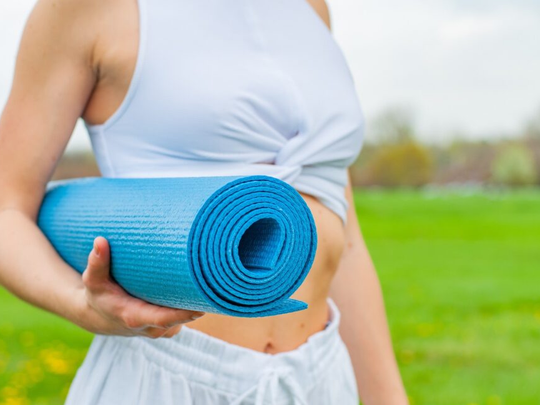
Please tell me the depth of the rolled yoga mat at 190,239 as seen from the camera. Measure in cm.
110.7 centimeters
